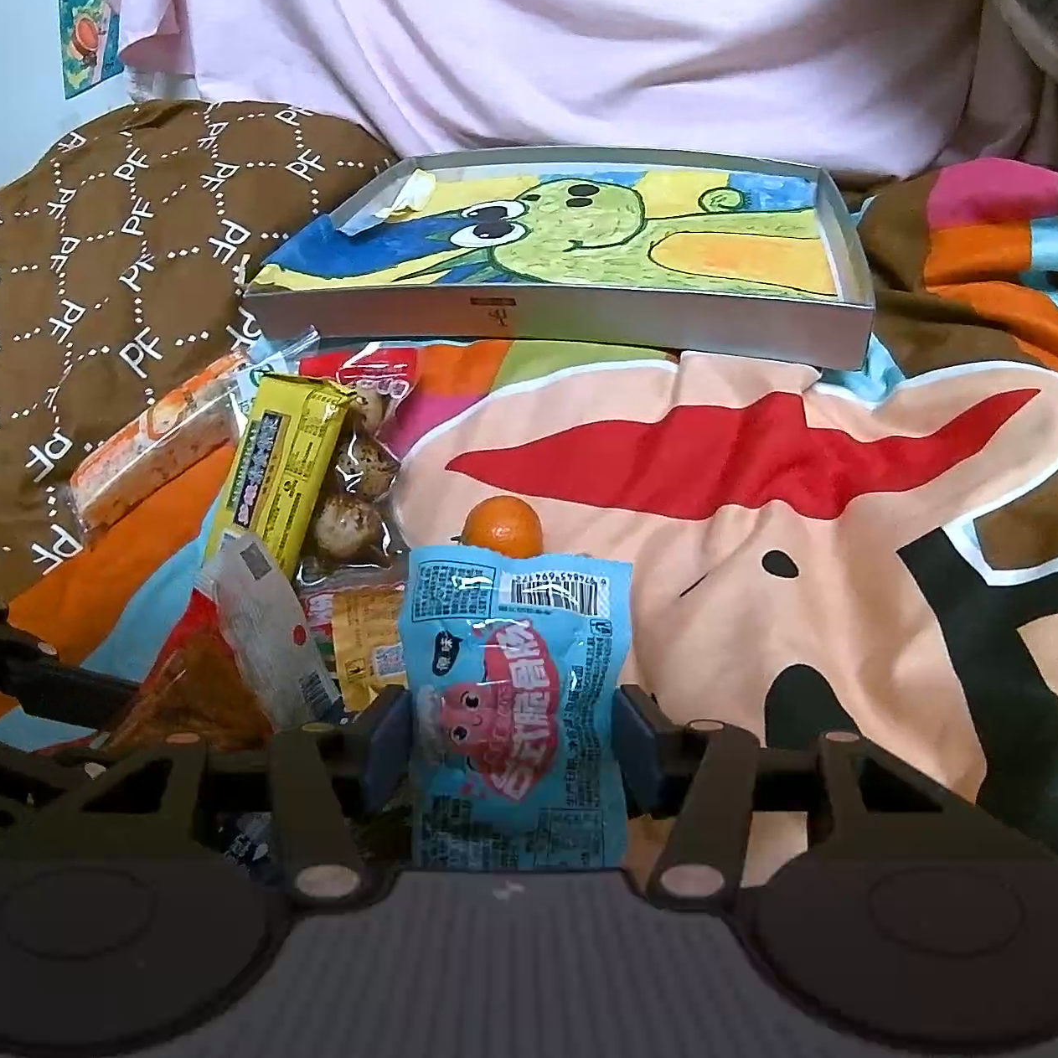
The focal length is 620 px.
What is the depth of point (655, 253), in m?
0.344
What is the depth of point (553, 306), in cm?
27.7
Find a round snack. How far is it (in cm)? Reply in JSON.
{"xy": [503, 523], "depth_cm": 23.9}
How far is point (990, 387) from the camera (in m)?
0.197
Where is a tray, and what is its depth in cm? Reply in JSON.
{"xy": [675, 250], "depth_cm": 34.3}
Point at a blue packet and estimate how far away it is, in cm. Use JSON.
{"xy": [513, 647], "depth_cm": 14.2}
